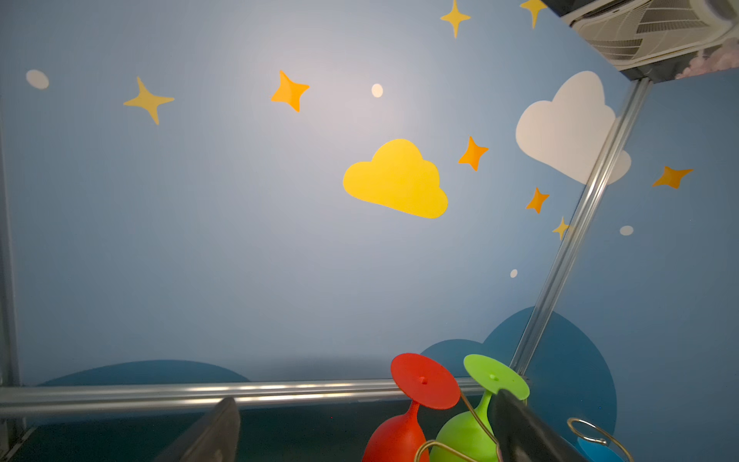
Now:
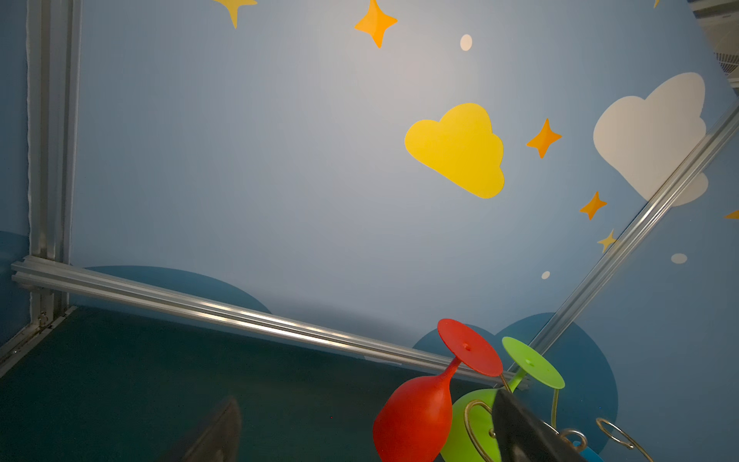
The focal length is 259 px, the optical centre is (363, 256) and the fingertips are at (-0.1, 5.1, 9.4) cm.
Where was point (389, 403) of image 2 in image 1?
[366, 454]
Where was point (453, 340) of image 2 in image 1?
[407, 377]
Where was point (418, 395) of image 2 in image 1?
[389, 441]
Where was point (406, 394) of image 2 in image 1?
[379, 443]
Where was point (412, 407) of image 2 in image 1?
[385, 455]
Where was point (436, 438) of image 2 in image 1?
out of view
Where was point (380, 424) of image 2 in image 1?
out of view
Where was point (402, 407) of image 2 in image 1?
[377, 457]
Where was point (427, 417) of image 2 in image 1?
[401, 460]
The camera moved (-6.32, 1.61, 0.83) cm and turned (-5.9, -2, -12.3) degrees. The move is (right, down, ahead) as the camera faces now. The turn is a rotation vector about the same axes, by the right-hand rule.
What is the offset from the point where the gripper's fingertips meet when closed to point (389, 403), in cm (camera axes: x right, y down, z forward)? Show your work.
Same point in image 1: (366, 454)
Lens distortion: small
Corrected for the turn = (366, 454) rotated by (5.9, 2, 12.3) degrees = (338, 412)
Shift in x = 338 - 389 = -51 px
Pixels from centre = 338 - 363 = -25 px
Depth = (focal length * move right - pixels from centre * move ahead) / shift = (259 * (-6.32) - (-25) * 0.83) / (-51) = (-1636.88 - (-20.75)) / (-51) = -1616.13 / (-51) = 31.7 cm
Right of the camera ≈ 3.2 cm
Down from the camera ≈ 16.6 cm
Offset = (right, down, depth) - fingertips = (3.2, 16.6, 31.7) - (-0.1, 5.1, 9.4) = (3.3, 11.5, 22.3) cm
Between the fingers? no
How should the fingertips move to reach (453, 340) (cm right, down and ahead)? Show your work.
Same point in image 1: (407, 377)
Lens distortion: small
Corrected for the turn = (407, 377) rotated by (5.9, 2, 12.3) degrees = (391, 354)
Shift in x = 391 - 453 = -62 px
Pixels from centre = 391 - 363 = 28 px
Depth = (focal length * move right - pixels from centre * move ahead) / shift = (259 * (-6.32) - 28 * 0.83) / (-62) = (-1636.88 - 23.24) / (-62) = -1660.12 / (-62) = 26.8 cm
Right of the camera ≈ 9.3 cm
Down from the camera ≈ 8.1 cm
Offset = (right, down, depth) - fingertips = (9.3, 8.1, 26.8) - (-0.1, 5.1, 9.4) = (9.4, 3.0, 17.4) cm
Between the fingers? no
